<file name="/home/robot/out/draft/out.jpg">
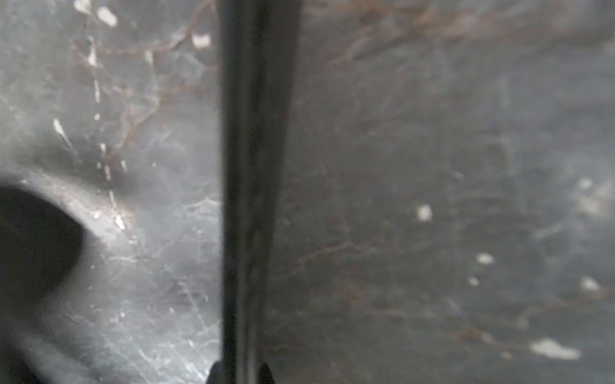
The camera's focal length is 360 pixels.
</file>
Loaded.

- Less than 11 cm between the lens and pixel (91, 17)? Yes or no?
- yes
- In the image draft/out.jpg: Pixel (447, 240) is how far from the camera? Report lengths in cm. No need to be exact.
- 7 cm
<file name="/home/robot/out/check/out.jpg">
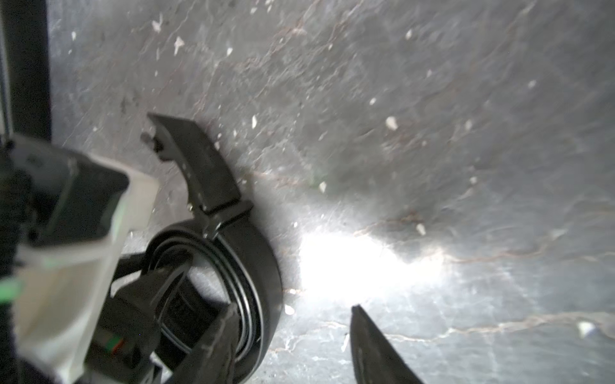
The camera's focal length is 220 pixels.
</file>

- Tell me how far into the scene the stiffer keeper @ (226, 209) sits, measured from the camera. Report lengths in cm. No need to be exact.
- 14 cm
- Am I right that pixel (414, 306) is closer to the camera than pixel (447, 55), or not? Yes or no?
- no
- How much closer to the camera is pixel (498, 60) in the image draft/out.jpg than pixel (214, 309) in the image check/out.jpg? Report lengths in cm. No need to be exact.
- 15 cm
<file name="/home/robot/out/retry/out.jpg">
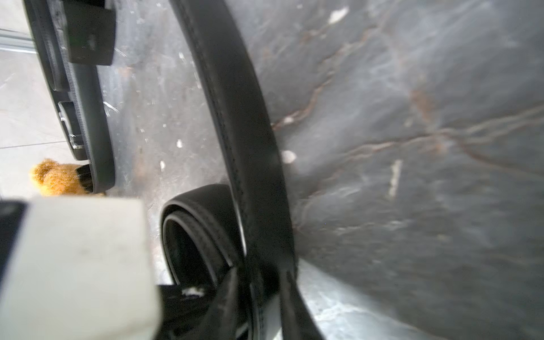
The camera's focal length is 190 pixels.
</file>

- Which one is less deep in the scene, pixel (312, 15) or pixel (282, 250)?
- pixel (312, 15)
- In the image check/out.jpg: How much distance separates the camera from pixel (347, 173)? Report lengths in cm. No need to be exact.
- 13 cm
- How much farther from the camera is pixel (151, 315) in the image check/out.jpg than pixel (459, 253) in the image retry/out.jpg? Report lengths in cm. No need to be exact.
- 6 cm
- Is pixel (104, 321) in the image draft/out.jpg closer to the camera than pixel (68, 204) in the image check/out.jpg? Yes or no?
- no
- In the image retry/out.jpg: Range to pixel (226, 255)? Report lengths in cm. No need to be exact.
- 10 cm
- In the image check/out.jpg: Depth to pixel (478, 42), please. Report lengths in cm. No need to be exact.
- 10 cm
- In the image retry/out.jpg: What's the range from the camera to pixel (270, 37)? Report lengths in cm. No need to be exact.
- 9 cm
